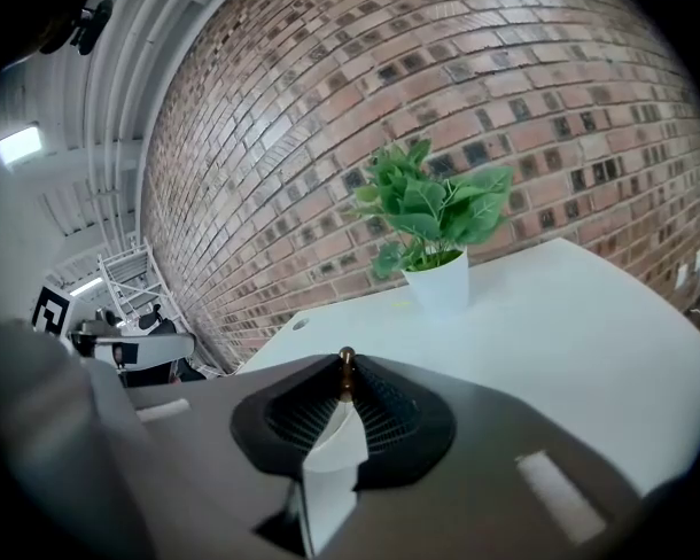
pixel x=362, y=172 behind pixel x=471, y=214 (depth) - 15.6 cm
pixel x=311, y=320 depth estimate - 51.0 cm
estimated depth of the small brown knob at x=345, y=358 - 11.1 cm
shallower of pixel x=379, y=209 and pixel x=397, y=293 - pixel x=379, y=209
line length pixel x=471, y=214 to the small brown knob at x=345, y=358 - 23.2 cm
